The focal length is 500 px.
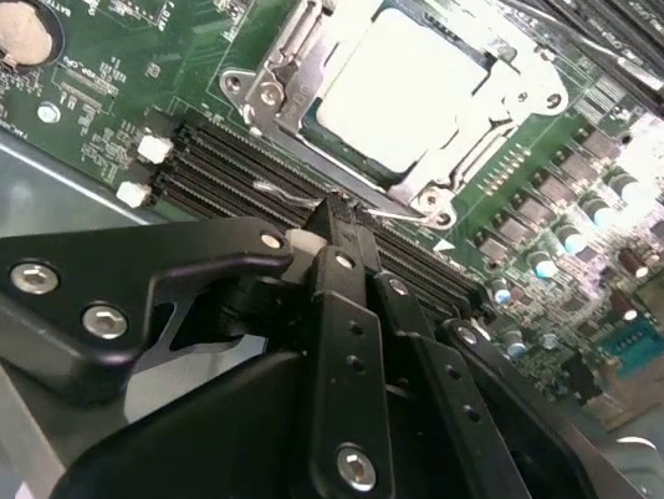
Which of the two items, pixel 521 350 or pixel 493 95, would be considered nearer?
pixel 493 95

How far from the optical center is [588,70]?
0.545 feet

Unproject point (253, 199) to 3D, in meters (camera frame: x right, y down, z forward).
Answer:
(-0.031, -0.019, 0.192)

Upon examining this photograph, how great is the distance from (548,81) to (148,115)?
5.23 inches

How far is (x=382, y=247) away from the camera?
0.661 feet

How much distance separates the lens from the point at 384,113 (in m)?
0.17

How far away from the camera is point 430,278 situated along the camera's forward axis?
0.21 m

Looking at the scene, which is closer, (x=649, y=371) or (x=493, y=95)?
(x=493, y=95)

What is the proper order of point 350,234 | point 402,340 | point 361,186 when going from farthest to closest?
point 361,186
point 350,234
point 402,340

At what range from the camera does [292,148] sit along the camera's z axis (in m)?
0.18

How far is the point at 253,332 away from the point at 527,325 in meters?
0.16

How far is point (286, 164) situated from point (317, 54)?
0.141 feet

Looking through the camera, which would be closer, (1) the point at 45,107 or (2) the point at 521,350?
(1) the point at 45,107

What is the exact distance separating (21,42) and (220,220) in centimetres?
11.0

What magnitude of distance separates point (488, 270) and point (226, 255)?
0.14 metres

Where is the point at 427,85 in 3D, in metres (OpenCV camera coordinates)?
(0.031, -0.053, 0.161)

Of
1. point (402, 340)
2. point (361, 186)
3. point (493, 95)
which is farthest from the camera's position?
point (361, 186)

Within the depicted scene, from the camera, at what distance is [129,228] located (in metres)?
0.09

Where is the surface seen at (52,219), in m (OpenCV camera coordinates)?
(-0.097, -0.010, 0.165)

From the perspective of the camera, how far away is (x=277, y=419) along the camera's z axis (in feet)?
0.24

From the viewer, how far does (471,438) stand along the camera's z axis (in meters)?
0.08

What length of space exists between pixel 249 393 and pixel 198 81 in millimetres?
128

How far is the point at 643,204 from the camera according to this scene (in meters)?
0.19
